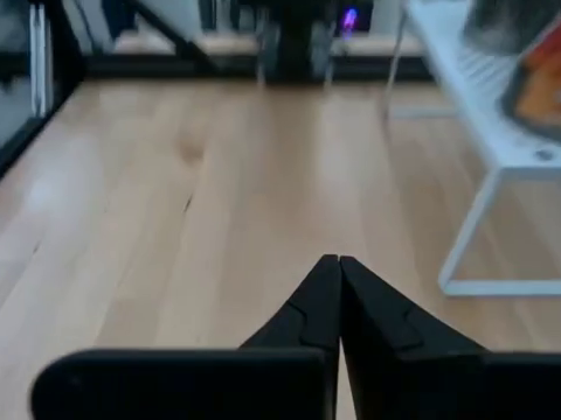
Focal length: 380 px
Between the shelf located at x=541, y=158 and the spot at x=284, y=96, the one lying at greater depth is the spot at x=284, y=96.
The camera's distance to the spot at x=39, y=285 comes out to 0.359 m.
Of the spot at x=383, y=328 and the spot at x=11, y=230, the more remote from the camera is the spot at x=11, y=230.
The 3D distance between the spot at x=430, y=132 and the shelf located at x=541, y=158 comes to 0.298 m.
